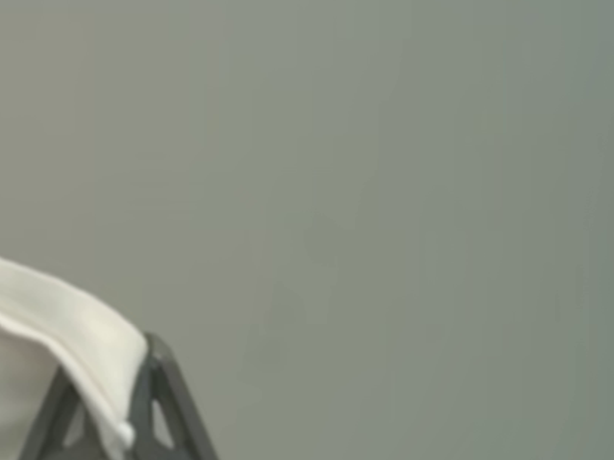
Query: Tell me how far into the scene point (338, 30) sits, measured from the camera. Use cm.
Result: I'd say 25.9 centimetres.
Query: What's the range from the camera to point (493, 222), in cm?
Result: It's about 29.1 centimetres away.
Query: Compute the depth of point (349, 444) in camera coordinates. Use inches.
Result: That's 11.8 inches.
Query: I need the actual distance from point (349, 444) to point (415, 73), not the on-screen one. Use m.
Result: Estimated: 0.142 metres.
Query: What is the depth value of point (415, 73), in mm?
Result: Somewhere near 270 millimetres.
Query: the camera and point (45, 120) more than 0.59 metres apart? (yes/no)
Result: No.
